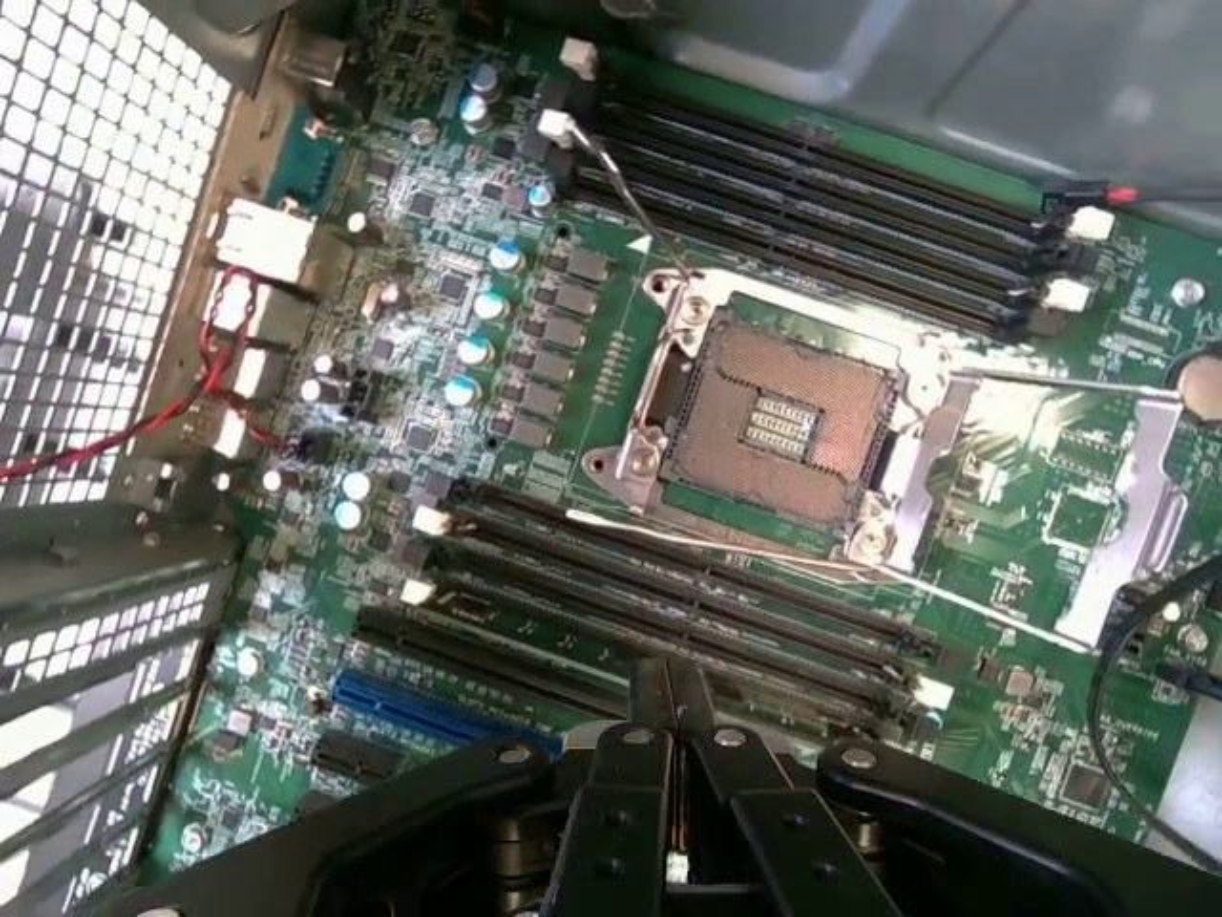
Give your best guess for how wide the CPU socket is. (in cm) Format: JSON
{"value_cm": 5.8}

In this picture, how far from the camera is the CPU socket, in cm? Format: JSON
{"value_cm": 22.1}

